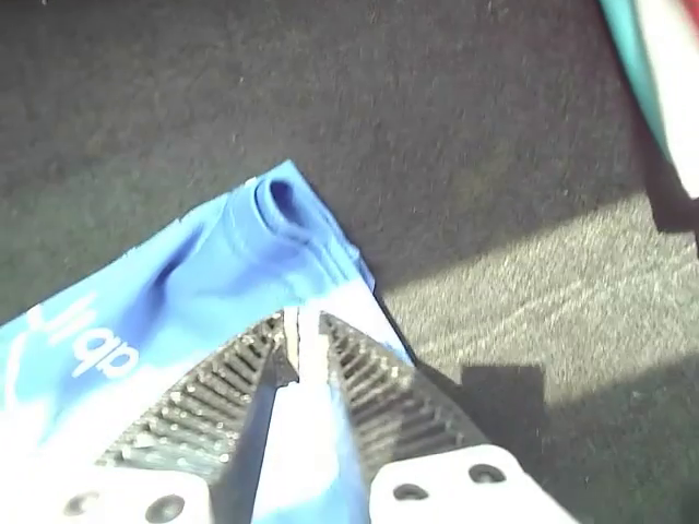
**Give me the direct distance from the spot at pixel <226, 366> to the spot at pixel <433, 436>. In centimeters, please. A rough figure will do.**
5

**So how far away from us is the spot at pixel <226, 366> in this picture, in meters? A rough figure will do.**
0.11

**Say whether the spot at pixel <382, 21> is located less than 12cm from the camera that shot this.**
no

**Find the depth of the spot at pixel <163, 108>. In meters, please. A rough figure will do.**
0.19

